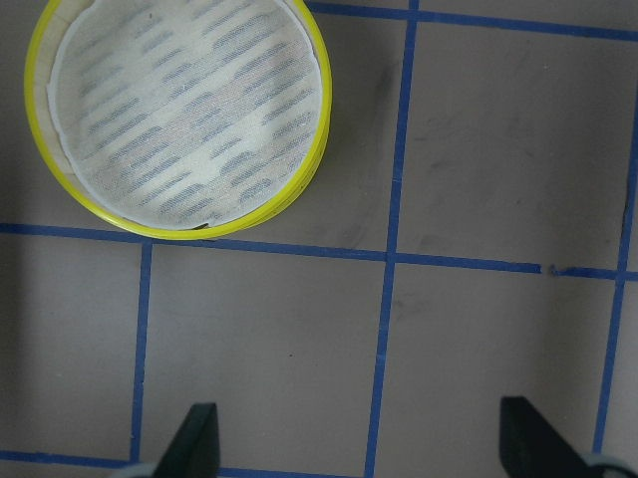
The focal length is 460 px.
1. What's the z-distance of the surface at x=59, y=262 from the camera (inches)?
18.2in
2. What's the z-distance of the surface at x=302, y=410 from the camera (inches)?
18.9in
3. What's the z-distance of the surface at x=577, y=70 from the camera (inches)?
18.0in
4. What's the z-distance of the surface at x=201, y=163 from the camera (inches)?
14.7in
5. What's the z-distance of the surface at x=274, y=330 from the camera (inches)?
18.6in
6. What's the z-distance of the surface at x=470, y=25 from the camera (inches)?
17.8in
